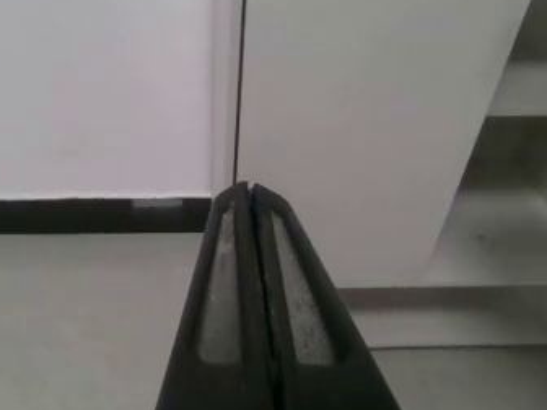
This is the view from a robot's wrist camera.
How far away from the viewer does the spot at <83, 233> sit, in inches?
29.6 in
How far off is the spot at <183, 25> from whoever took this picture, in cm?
61.7 cm
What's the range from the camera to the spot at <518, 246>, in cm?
68.1 cm
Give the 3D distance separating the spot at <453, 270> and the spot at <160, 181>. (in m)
0.395 m
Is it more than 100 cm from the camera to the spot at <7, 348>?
no
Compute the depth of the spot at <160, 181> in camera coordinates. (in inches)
29.0 in
